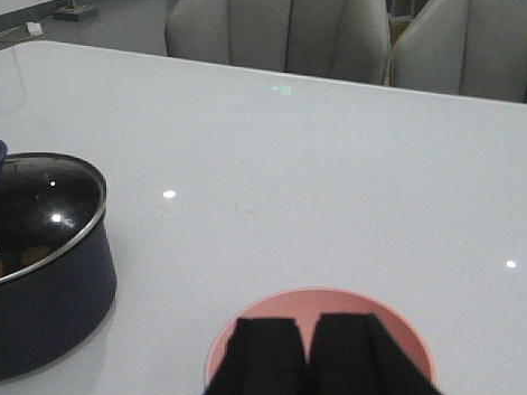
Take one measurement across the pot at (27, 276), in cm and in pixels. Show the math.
Actual size ≈ 17.5 cm
Edges: (27, 153), (27, 370)
Size in pixels = 370 − 153 = 217 px
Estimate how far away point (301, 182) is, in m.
0.62
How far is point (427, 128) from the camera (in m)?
0.74
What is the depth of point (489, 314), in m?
0.44
